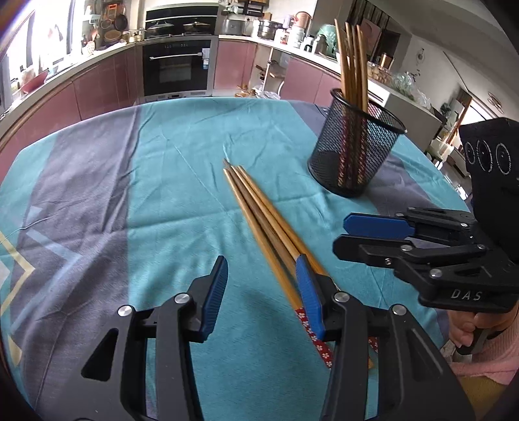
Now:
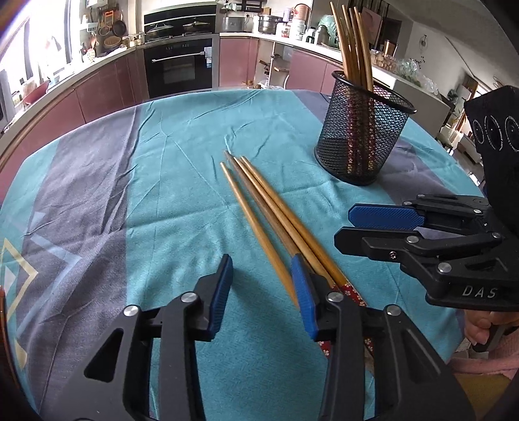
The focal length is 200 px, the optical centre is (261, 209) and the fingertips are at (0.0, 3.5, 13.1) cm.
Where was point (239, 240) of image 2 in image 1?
[237, 245]
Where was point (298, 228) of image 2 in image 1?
[290, 236]
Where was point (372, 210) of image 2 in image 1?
[367, 219]
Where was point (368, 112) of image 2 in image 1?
[360, 130]
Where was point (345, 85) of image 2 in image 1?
[342, 104]
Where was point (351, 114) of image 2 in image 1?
[345, 130]
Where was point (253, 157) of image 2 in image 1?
[250, 166]
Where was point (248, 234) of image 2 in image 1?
[246, 239]
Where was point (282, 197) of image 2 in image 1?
[276, 206]
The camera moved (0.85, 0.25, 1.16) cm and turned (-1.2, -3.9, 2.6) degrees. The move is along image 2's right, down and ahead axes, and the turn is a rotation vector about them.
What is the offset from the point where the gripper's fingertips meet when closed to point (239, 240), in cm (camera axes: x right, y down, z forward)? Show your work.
Same point in image 1: (237, 245)
Lens distortion: small
With the camera's turn undone = (237, 245) rotated by (1.2, 3.9, -2.6) degrees = (252, 241)
Parallax in x = 252 − 239 = 13 px
Pixels from centre = 252 − 261 = -9 px
Depth = (focal length × move right − pixels from centre × move ahead) ÷ parallax = (200 × 0.85 − (-9) × 1.16) ÷ 13 = (170 − (-10.44)) ÷ 13 = 180.44 ÷ 13 = 13.9 cm
Right of the camera = (x − centre x) × depth ÷ focal length = (239 − 261) × 13.9 ÷ 200 = -1.5 cm
Down from the camera = (y − centre y) × depth ÷ focal length = (240 − 209) × 13.9 ÷ 200 = 2.2 cm
From the fingertips = (right, down, depth) − fingertips = (-1.5, 2.2, 13.9) − (0.0, 3.5, 13.1) = (-1.5, -1.3, 0.8) cm
Would the fingertips close on that exact spot? maybe
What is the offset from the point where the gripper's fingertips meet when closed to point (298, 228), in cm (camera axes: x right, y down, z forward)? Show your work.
Same point in image 1: (290, 236)
Lens distortion: small
With the camera's turn undone = (290, 236) rotated by (1.2, 3.9, -2.6) degrees = (305, 230)
Parallax in x = 305 − 298 = 7 px, too small to triangulate
Depth by eye ≈ 14.5 cm
Right of the camera = (x − centre x) × depth ÷ focal length = (298 − 261) × 14.5 ÷ 200 = 2.7 cm
Down from the camera = (y − centre y) × depth ÷ focal length = (228 − 209) × 14.5 ÷ 200 = 1.4 cm
From the fingertips = (right, down, depth) − fingertips = (2.7, 1.4, 14.5) − (0.0, 3.5, 13.1) = (2.7, -2.1, 1.4) cm
Would the fingertips close on that exact spot? no
